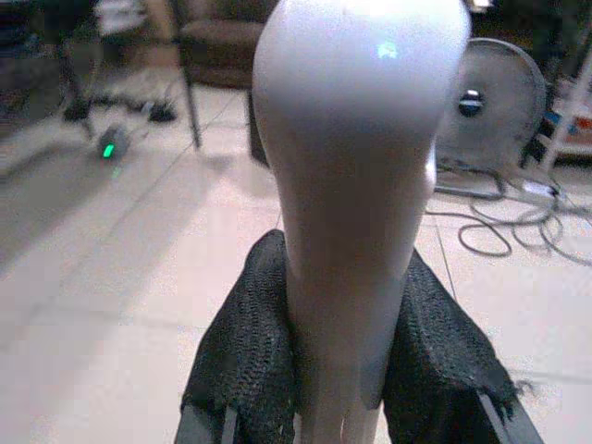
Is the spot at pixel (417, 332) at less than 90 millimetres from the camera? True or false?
true
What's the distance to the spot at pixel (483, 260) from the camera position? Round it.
approximately 105 centimetres
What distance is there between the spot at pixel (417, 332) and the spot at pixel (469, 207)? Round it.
approximately 131 centimetres
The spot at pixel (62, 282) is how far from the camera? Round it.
approximately 96 centimetres
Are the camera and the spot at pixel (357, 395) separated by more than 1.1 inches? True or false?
true
